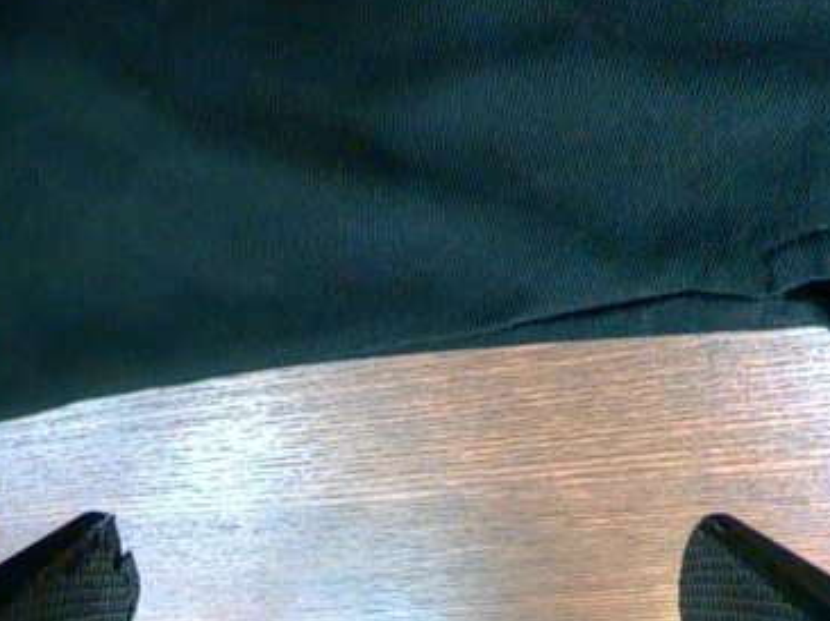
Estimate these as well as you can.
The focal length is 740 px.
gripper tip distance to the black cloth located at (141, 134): 119 mm.
